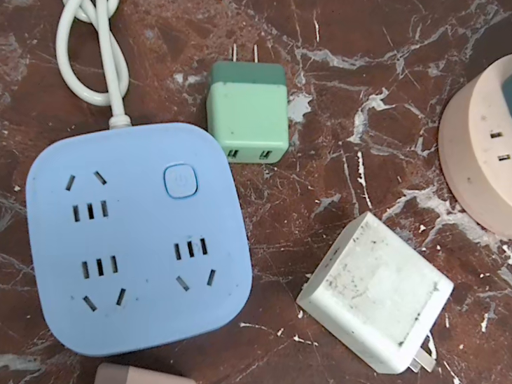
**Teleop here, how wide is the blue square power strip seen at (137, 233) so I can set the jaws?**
Approximately 98 millimetres

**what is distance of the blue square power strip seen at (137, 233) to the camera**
Approximately 219 millimetres

